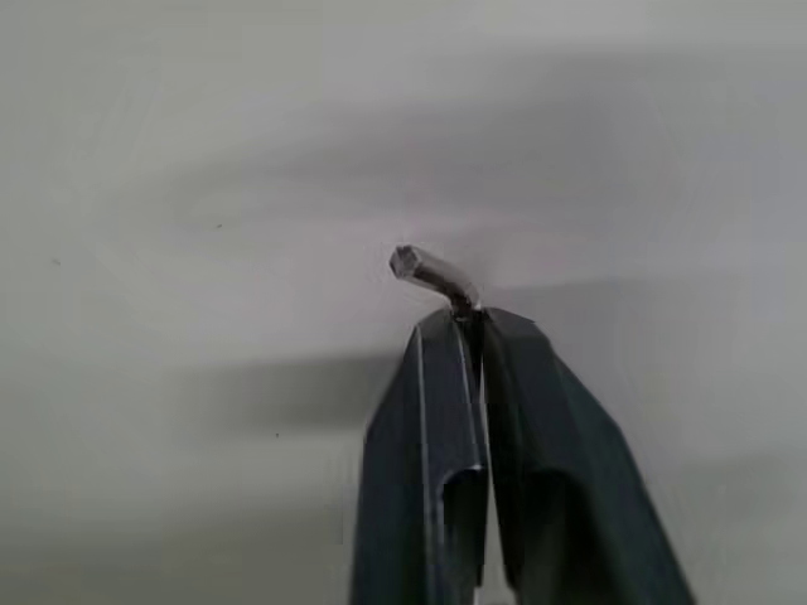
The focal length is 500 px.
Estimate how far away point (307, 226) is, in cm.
9.8
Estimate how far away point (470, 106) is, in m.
0.108
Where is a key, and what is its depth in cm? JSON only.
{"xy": [431, 272], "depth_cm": 9.9}
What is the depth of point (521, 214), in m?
0.105
